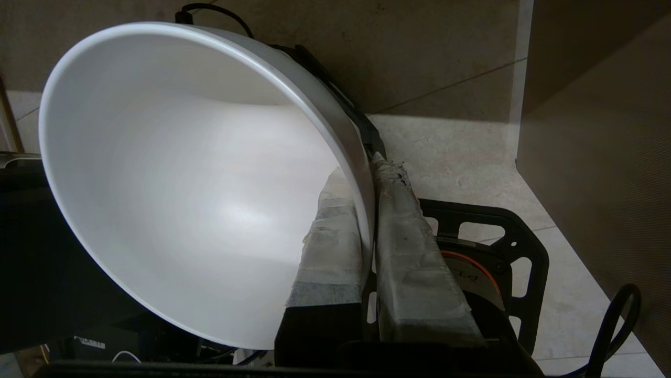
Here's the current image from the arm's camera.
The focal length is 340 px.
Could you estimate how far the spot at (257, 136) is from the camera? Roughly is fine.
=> Its depth is about 14 cm.
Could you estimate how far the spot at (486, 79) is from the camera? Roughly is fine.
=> Its depth is about 59 cm.
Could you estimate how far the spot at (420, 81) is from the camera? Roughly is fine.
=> Its depth is about 62 cm.
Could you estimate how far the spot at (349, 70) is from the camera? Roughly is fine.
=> Its depth is about 65 cm.
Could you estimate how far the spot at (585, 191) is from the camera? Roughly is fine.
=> Its depth is about 32 cm.
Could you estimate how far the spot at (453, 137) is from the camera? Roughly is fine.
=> Its depth is about 64 cm.
